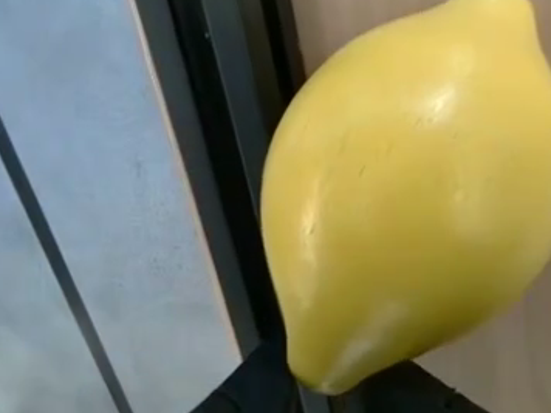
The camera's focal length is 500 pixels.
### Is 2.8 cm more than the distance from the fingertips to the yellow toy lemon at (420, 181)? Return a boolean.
false

